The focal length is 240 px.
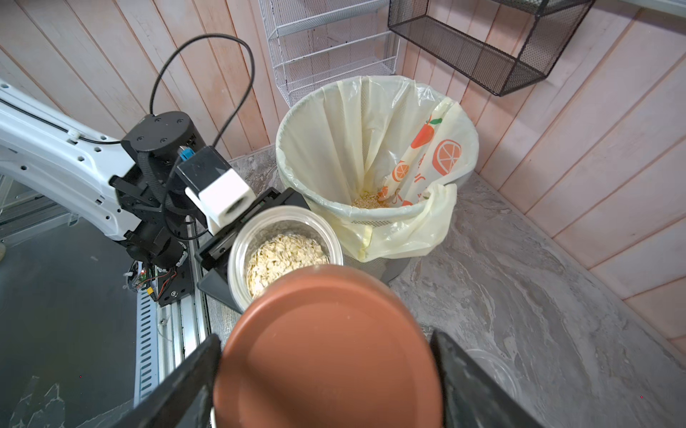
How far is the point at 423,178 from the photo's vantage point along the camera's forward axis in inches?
15.84

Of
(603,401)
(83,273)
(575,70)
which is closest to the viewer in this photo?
(603,401)

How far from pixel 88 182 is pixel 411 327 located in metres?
0.395

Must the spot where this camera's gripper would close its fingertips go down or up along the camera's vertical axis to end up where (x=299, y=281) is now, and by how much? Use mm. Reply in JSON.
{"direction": "up", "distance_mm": 29}

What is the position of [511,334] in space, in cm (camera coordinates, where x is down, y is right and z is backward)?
(20.3, 32.3, -42.3)

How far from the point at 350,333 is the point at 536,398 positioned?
49.2cm

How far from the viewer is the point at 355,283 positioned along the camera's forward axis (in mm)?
81

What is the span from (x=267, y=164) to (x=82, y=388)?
57.2cm

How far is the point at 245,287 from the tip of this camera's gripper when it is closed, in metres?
0.074

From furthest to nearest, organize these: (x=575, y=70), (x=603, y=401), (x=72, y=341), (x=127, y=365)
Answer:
(x=72, y=341)
(x=127, y=365)
(x=575, y=70)
(x=603, y=401)

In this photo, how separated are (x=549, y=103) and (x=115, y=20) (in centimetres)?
87.6

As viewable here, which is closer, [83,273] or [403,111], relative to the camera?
[403,111]

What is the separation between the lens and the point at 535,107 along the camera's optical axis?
487 mm

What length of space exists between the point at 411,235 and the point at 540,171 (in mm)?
470

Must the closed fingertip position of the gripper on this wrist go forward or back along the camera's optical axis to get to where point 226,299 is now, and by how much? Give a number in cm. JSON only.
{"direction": "forward", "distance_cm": 10.2}

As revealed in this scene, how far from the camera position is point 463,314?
0.446 m

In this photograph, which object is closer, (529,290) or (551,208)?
(529,290)

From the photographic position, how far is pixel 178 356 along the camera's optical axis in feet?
1.473

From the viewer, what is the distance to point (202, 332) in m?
0.468

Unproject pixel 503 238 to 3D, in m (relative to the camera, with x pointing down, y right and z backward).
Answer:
(0.055, 0.381, -0.521)

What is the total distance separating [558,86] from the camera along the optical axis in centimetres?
44.1

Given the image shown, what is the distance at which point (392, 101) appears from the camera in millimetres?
400

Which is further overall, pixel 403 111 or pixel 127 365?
pixel 127 365

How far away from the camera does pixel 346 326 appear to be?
0.080 metres

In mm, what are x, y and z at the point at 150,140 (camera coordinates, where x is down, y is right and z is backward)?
(-62, -167, -225)

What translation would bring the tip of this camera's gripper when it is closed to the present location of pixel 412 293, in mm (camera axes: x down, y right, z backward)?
(103, 165, -381)

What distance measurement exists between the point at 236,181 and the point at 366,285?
12.6cm
